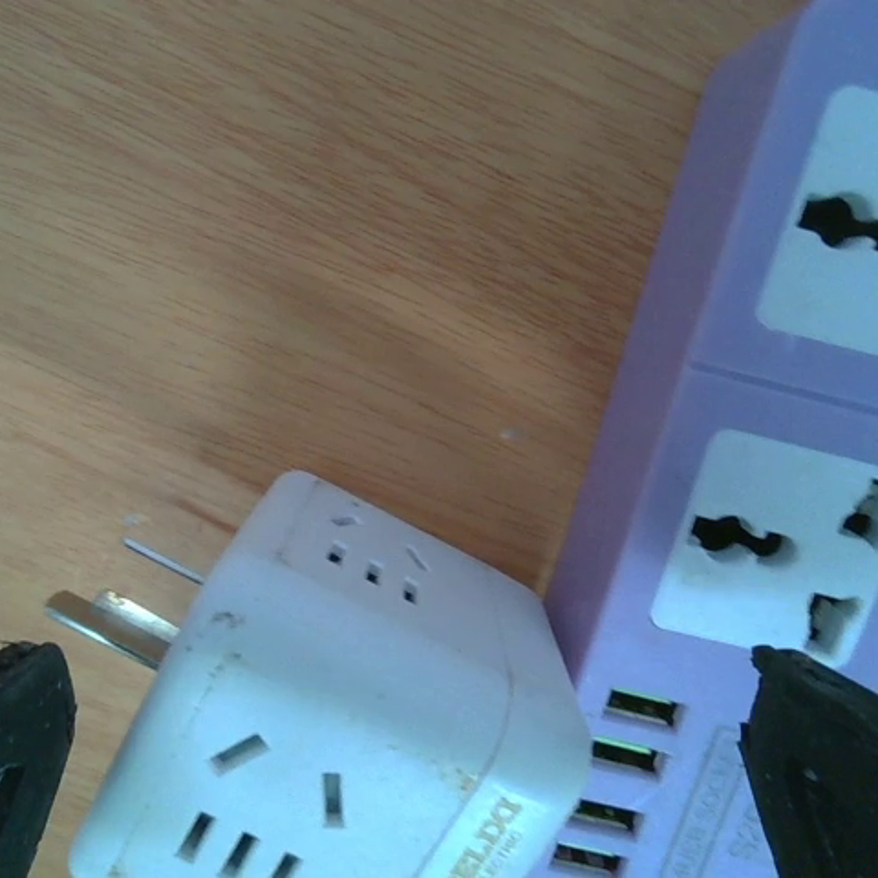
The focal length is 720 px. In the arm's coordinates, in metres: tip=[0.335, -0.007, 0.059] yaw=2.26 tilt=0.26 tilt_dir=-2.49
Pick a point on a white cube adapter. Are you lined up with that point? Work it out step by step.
White cube adapter: at (350, 732)
Where the gripper would land: (403, 687)
Gap right in the picture ≈ -0.008 m
Gap up in the picture ≈ -0.003 m
Picture right, in the arm's axes = (cos(yaw), sin(yaw)) = (cos(2.26), sin(2.26)) = (-0.636, 0.772)
Picture up, in the arm's axes = (-sin(yaw), cos(yaw)) = (-0.772, -0.636)
Move = gap right × picture right + gap up × picture up = -0.008 × (-0.636, 0.772) + (-0.003) × (-0.772, -0.636) = (0.007, -0.004) m
Goal = tip + move = (0.335, -0.007) + (0.007, -0.004) = (0.342, -0.011) m
Distance to move = √(0.007² + (-0.004)²) = 0.008 m
Lined up (within 0.02 m)? 0.008 < 0.02, so yes
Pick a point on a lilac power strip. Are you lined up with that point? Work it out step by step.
Lilac power strip: at (844, 458)
Where the gripper would land: (403, 687)
Gap right in the picture ≈ 0.067 m
Gap up in the picture ≈ 0.028 m
Picture right, in the arm's axes = (cos(yaw), sin(yaw)) = (cos(2.26), sin(2.26)) = (-0.636, 0.772)
Picture up, in the arm's axes = (-sin(yaw), cos(yaw)) = (-0.772, -0.636)
Move = gap right × picture right + gap up × picture up = 0.067 × (-0.636, 0.772) + 0.028 × (-0.772, -0.636) = (-0.064, 0.034) m
Goal = tip + move = (0.335, -0.007) + (-0.064, 0.034) = (0.271, 0.027) m
Distance to move = √((-0.064)² + 0.034²) = 0.072 m
Lined up (within 0.02 m)? 0.072 ≥ 0.02, so no
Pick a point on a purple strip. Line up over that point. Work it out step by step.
Purple strip: at (807, 458)
Where the gripper would land: (403, 687)
Gap right in the picture ≈ 0.061 m
Gap up in the picture ≈ 0.027 m
Picture right, in the arm's axes = (cos(yaw), sin(yaw)) = (cos(2.26), sin(2.26)) = (-0.636, 0.772)
Picture up, in the arm's axes = (-sin(yaw), cos(yaw)) = (-0.772, -0.636)
Move = gap right × picture right + gap up × picture up = 0.061 × (-0.636, 0.772) + 0.027 × (-0.772, -0.636) = (-0.060, 0.030) m
Goal = tip + move = (0.335, -0.007) + (-0.060, 0.030) = (0.275, 0.023) m
Distance to move = √((-0.060)² + 0.030²) = 0.067 m
Lined up before moving (within 0.02 m)? 0.067 ≥ 0.02, so no
